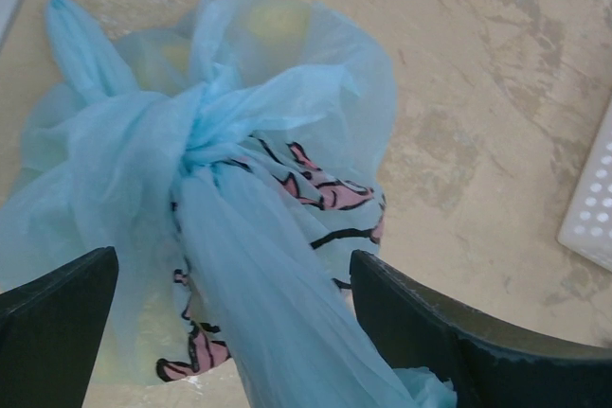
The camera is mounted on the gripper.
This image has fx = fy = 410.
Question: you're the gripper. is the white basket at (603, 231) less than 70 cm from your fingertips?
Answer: Yes.

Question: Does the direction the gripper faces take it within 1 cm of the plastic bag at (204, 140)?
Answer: No.

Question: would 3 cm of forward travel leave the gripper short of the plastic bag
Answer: Yes.

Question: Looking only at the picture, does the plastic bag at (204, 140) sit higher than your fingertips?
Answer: Yes.

